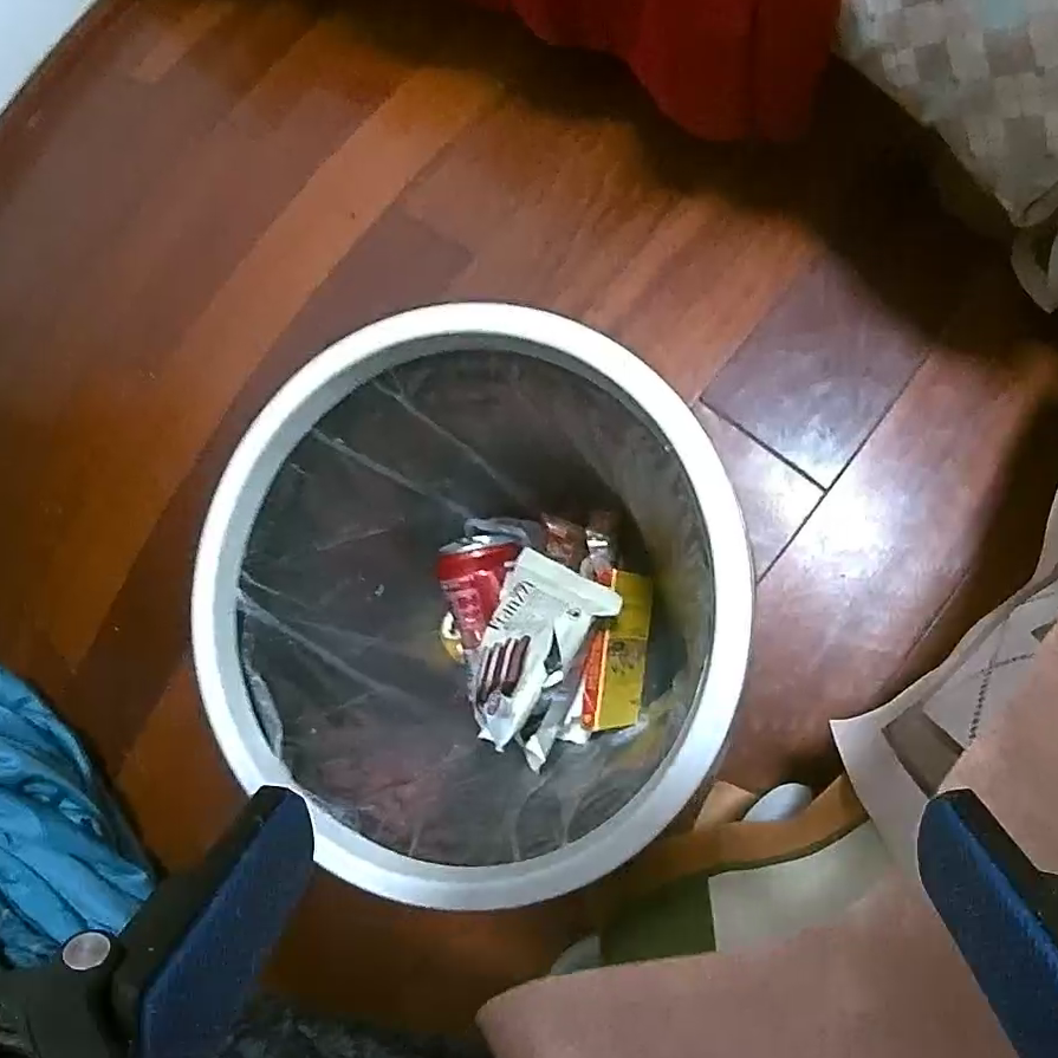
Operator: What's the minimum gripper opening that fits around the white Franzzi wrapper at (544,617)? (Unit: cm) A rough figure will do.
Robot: 6 centimetres
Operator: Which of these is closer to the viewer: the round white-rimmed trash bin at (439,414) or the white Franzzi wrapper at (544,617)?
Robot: the round white-rimmed trash bin
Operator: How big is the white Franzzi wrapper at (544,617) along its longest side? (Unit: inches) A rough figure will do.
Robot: 4 inches
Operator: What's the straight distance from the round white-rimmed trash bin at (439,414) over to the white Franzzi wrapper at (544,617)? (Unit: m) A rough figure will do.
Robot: 0.13 metres
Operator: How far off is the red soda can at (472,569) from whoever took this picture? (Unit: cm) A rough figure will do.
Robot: 45 centimetres
